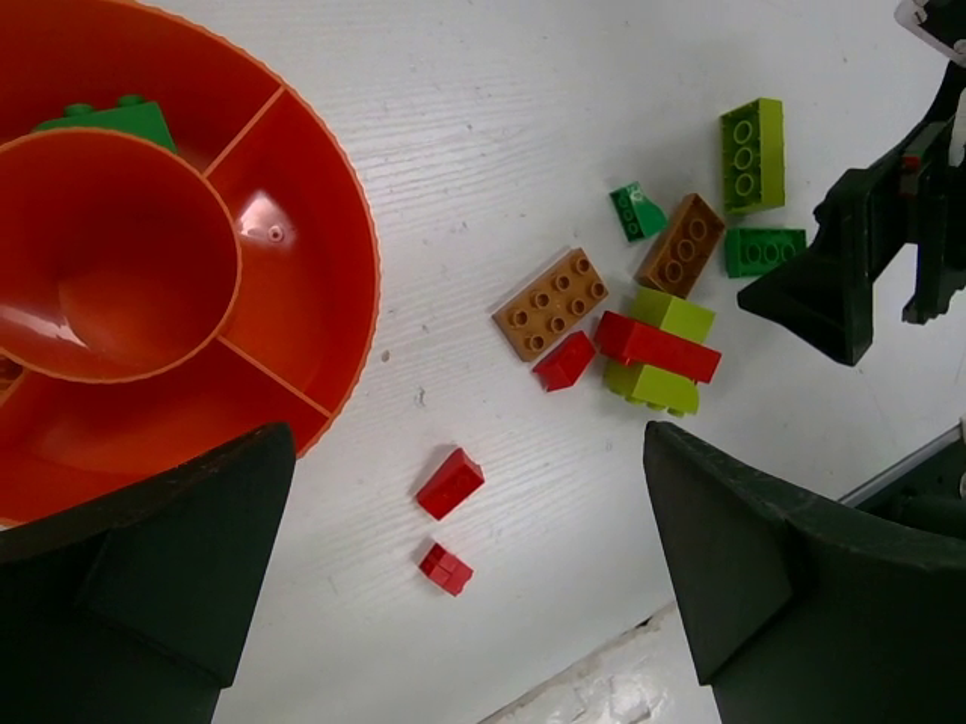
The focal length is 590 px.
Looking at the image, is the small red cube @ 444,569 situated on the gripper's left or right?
left
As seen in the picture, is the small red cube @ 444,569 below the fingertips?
yep
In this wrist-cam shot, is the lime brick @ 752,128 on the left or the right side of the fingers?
right
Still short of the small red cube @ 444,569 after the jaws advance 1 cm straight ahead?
yep
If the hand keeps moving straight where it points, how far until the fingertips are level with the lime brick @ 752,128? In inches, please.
10.1 in
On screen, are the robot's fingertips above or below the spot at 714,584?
above
